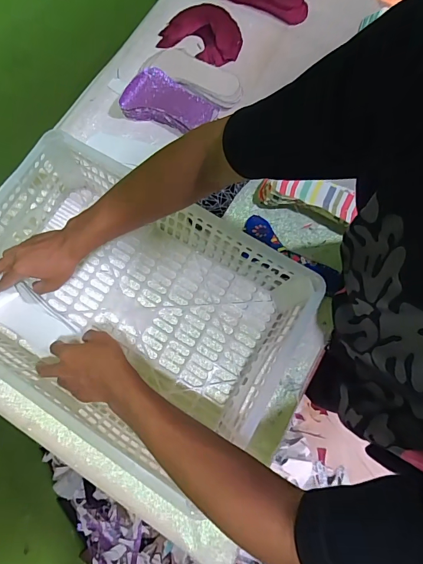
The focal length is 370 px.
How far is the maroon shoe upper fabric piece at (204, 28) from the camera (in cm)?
73.9
